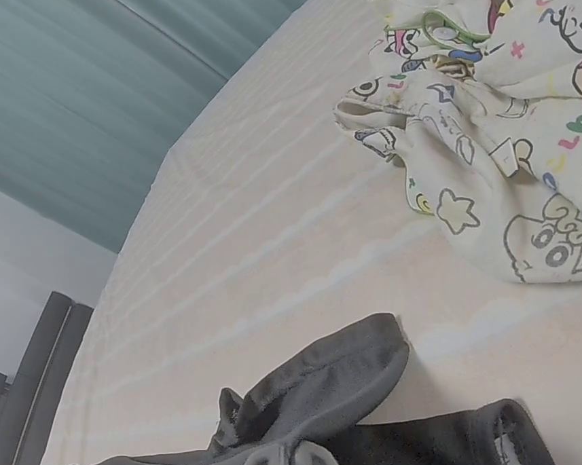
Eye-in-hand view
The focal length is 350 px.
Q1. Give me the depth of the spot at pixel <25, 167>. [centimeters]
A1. 187.4 centimeters

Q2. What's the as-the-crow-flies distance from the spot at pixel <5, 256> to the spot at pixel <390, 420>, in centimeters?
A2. 255.9 centimeters

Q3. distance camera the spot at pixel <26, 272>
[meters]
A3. 1.939 meters

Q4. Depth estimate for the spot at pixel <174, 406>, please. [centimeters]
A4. 31.2 centimeters

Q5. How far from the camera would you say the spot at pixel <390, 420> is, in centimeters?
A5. 15.2 centimeters

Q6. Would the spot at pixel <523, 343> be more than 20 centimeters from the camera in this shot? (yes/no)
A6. No

